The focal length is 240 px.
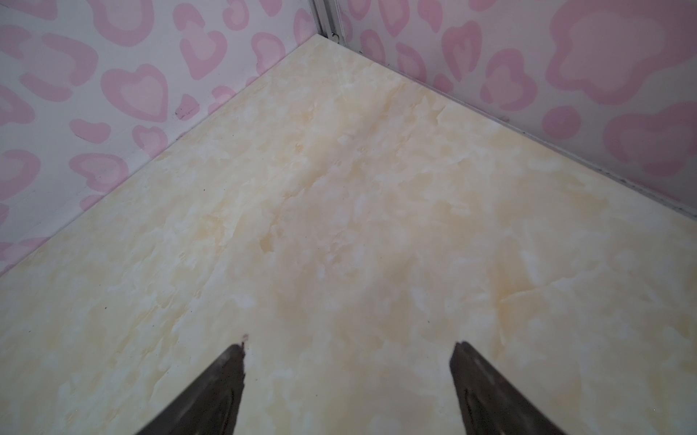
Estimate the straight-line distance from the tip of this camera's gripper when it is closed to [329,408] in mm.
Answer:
105

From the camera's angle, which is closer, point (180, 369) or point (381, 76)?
point (180, 369)

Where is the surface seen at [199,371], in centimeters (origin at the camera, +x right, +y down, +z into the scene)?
(-12.2, 11.9, 20.2)

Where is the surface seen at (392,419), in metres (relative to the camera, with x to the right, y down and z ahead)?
(0.030, 0.122, 0.157)

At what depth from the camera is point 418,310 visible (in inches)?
7.15

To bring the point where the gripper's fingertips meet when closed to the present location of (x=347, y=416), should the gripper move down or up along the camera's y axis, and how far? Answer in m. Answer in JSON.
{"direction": "down", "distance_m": 0.075}

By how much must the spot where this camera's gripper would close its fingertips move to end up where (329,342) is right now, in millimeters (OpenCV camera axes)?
(-12, 39, 93)

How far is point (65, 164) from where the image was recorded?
1.075 feet

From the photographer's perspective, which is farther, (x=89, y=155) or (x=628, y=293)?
(x=89, y=155)

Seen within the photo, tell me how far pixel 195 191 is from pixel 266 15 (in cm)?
27.6

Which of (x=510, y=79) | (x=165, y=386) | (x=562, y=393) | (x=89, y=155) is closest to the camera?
(x=562, y=393)

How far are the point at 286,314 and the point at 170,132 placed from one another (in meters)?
0.35

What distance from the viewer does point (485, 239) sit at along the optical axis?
19.2 cm

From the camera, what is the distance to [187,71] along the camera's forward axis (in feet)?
1.16

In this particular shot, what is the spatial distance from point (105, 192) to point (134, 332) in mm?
257

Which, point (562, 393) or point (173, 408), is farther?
point (562, 393)

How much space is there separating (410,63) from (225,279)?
361 millimetres

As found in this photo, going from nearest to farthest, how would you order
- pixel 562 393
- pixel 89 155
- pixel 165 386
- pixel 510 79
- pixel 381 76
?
pixel 562 393 → pixel 165 386 → pixel 510 79 → pixel 381 76 → pixel 89 155

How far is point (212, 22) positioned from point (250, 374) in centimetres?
41.3

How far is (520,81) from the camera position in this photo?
0.26m

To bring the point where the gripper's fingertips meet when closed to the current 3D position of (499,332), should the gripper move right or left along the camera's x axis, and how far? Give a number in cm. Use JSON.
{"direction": "right", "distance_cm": 10.4}

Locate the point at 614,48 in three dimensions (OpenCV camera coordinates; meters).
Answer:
(0.207, -0.124, 0.188)

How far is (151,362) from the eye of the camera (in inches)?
8.50

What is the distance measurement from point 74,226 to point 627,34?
0.61 metres

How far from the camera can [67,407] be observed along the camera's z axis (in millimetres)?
217

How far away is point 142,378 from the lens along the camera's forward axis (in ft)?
0.69

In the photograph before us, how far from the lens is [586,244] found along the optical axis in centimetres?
17.4
